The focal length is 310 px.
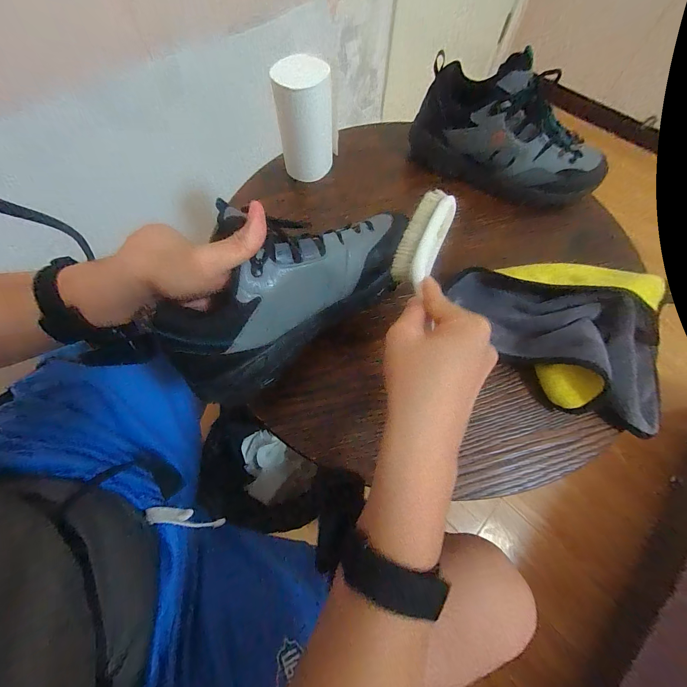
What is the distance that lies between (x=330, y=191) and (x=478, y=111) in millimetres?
222

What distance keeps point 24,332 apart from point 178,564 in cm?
28.2

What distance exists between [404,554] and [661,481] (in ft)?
3.745

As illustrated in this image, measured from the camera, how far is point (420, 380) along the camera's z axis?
0.664 ft

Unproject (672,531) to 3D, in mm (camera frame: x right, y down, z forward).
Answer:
(838, 480, 780)

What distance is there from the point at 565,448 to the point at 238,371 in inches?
13.19

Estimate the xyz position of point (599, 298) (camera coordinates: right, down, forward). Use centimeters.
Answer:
(29.1, -5.1, 34.8)

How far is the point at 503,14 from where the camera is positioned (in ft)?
3.988

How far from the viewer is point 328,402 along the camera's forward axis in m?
0.340

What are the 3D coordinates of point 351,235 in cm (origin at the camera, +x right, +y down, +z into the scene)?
(0.7, -10.2, 29.0)

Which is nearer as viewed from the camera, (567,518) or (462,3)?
(567,518)

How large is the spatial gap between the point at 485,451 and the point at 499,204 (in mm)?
364

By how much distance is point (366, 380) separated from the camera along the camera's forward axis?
0.346m

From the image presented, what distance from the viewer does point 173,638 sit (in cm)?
29.8

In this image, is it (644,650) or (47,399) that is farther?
(644,650)

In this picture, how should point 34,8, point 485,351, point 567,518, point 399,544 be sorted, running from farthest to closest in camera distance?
point 567,518, point 34,8, point 485,351, point 399,544

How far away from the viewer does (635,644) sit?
24.06 inches

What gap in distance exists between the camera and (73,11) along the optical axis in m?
0.532

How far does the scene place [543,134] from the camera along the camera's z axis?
401 mm

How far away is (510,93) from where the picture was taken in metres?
0.378

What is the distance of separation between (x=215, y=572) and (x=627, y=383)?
510 millimetres

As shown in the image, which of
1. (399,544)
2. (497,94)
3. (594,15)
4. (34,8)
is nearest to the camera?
(399,544)

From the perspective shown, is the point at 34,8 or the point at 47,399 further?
the point at 34,8
